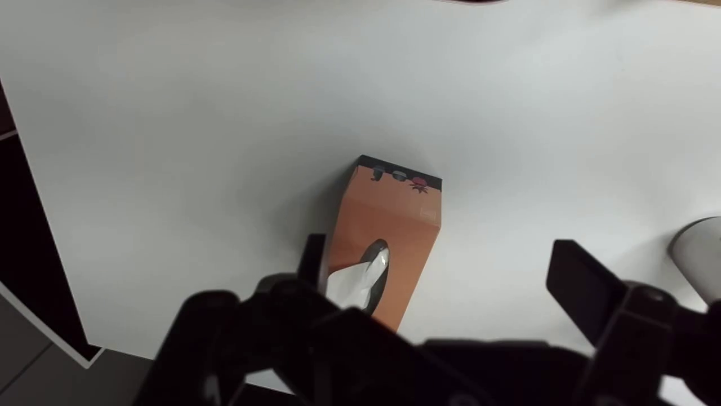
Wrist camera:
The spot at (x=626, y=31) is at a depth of 17 inches.
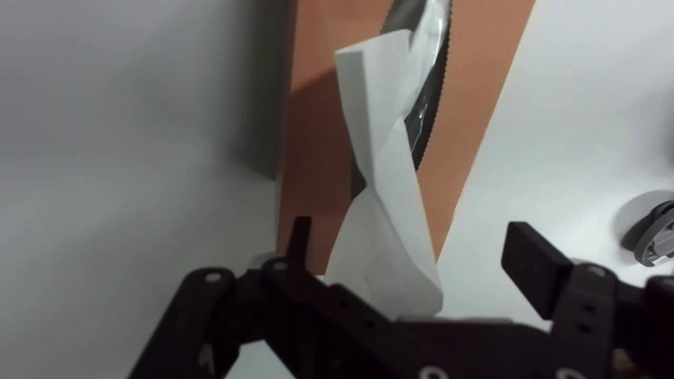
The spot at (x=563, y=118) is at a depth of 15 inches.
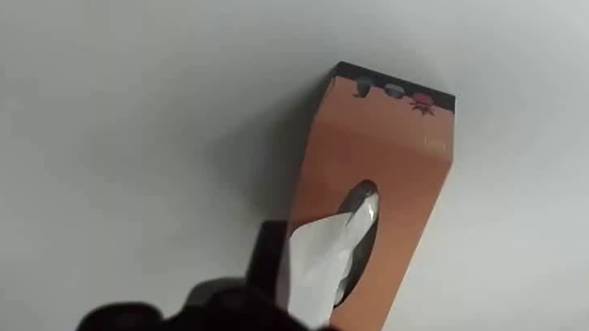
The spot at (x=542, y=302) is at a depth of 27 inches.
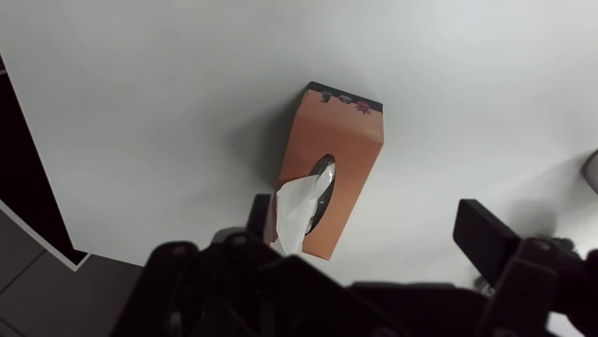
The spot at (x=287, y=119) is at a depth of 22 inches.
